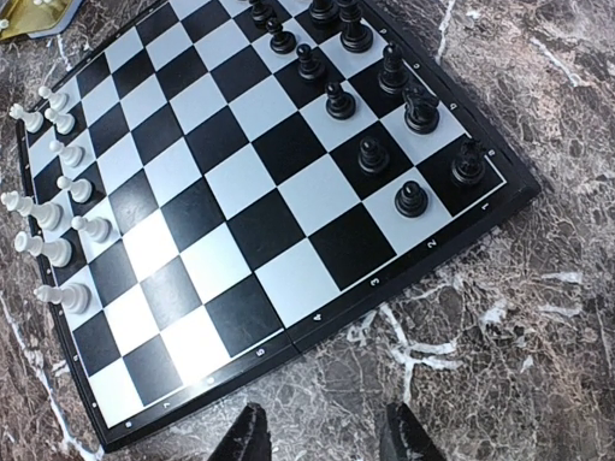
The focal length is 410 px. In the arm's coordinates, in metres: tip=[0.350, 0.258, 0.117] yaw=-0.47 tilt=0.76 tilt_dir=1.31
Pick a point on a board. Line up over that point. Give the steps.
Board: at (255, 241)
Where the gripper would land: (367, 378)
Error right in the image ≈ -0.054 m
Error up in the image ≈ 0.069 m
Image right, in the arm's axes = (cos(yaw), sin(yaw)) = (cos(-0.47), sin(-0.47)) = (0.892, -0.453)
Image up, in the arm's axes = (-sin(yaw), cos(yaw)) = (0.453, 0.892)
Move = error right · image right + error up · image up = -0.054 · (0.892, -0.453) + 0.069 · (0.453, 0.892) = (-0.017, 0.086) m
Target = tip + move = (0.350, 0.258) + (-0.017, 0.086) = (0.333, 0.344) m
Distance to move = √((-0.017)² + 0.086²) = 0.088 m
Lined up before moving (within 0.02 m)? 0.088 ≥ 0.02, so no
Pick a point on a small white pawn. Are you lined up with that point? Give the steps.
Small white pawn: at (82, 188)
Where the gripper would land: (367, 378)
Error right in the image ≈ -0.176 m
Error up in the image ≈ 0.107 m
Image right, in the arm's axes = (cos(yaw), sin(yaw)) = (cos(-0.47), sin(-0.47)) = (0.892, -0.453)
Image up, in the arm's axes = (-sin(yaw), cos(yaw)) = (0.453, 0.892)
Move = error right · image right + error up · image up = -0.176 · (0.892, -0.453) + 0.107 · (0.453, 0.892) = (-0.109, 0.175) m
Target = tip + move = (0.350, 0.258) + (-0.109, 0.175) = (0.241, 0.433) m
Distance to move = √((-0.109)² + 0.175²) = 0.206 m
Lined up (within 0.02 m)? 0.206 ≥ 0.02, so no
